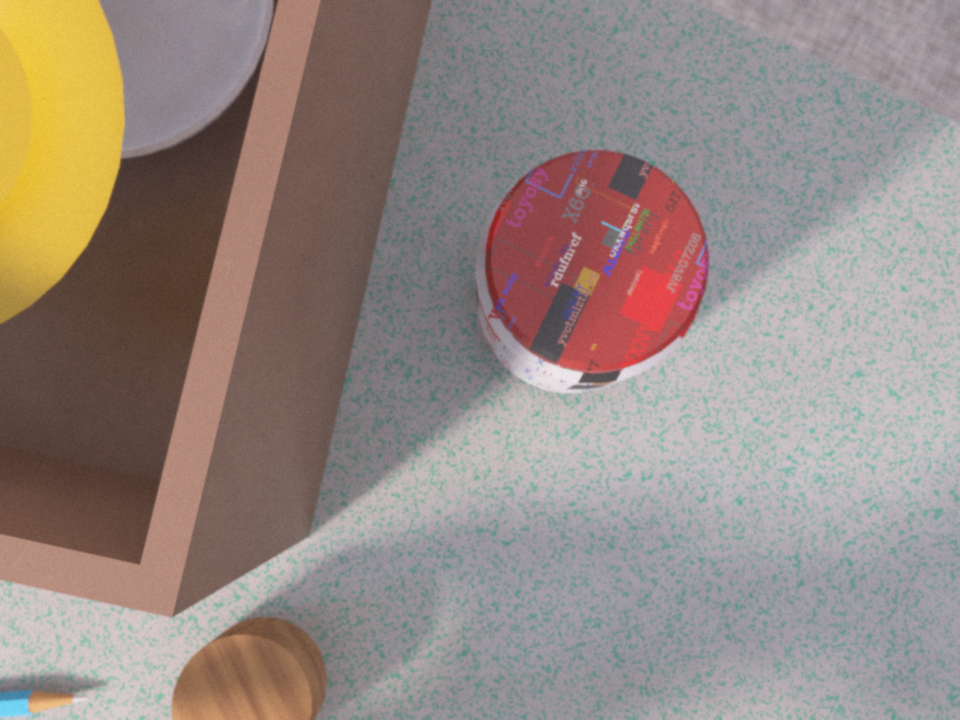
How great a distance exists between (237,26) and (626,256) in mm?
214

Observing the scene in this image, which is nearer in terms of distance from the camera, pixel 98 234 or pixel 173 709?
pixel 173 709

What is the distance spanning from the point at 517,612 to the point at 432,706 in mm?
54

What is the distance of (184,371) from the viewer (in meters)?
0.383

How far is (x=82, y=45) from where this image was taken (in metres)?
0.258

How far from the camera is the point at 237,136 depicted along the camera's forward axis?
39.2 centimetres

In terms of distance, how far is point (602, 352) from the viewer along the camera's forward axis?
29.2cm

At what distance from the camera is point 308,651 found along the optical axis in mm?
361

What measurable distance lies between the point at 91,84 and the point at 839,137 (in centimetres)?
31.1

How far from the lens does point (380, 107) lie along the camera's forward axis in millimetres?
333

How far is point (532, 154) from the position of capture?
1.294ft

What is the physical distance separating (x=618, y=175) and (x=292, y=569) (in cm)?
21.7

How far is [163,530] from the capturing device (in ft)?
0.695

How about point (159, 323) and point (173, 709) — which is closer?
point (173, 709)

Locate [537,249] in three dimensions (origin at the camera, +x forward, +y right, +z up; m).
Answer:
(0.295, 0.019, 0.037)

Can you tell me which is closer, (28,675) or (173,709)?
(173,709)

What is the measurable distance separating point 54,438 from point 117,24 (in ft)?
0.615

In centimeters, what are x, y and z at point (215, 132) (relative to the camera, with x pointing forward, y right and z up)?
(39.2, -11.9, 10.3)

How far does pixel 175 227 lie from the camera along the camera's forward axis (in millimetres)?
388

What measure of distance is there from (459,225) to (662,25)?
5.20 inches

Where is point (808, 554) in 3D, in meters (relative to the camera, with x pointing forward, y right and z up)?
(0.379, 0.143, -0.085)
